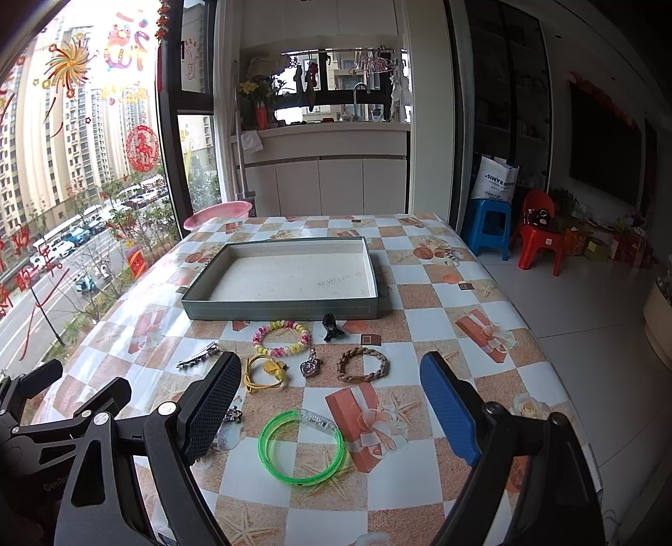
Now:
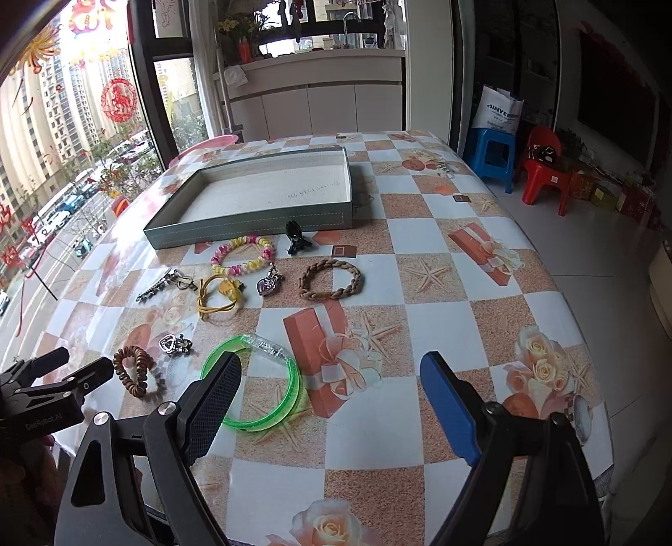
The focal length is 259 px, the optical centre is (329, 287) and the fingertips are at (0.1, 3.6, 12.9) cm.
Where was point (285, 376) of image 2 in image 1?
[331, 443]
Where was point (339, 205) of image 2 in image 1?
[366, 300]
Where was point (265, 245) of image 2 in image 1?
[302, 330]
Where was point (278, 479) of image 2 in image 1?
[329, 521]
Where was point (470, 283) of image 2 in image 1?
[474, 363]
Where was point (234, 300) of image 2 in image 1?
[281, 379]
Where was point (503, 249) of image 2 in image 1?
[501, 331]
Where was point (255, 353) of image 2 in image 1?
[303, 424]
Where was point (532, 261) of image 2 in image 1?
[525, 339]
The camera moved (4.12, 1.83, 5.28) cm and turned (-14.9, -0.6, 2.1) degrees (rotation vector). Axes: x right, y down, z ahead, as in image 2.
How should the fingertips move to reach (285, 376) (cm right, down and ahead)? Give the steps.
Same point in image 1: (331, 443)
Lens distortion: too large to triangulate
Depth by eye ≈ 18.3 cm
Right of the camera ≈ -3.3 cm
Down from the camera ≈ 6.7 cm
Offset = (right, down, depth) - fingertips = (-3.3, 6.7, 18.3) - (0.1, 3.6, 12.9) = (-3.4, 3.1, 5.4) cm
Between the fingers? no
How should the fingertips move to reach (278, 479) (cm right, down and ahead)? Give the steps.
Same point in image 1: (329, 521)
Lens distortion: too large to triangulate
Depth by eye ≈ 13.1 cm
Right of the camera ≈ -3.3 cm
Down from the camera ≈ 12.5 cm
Offset = (right, down, depth) - fingertips = (-3.3, 12.5, 13.1) - (0.1, 3.6, 12.9) = (-3.4, 8.9, 0.2) cm
Between the fingers? no
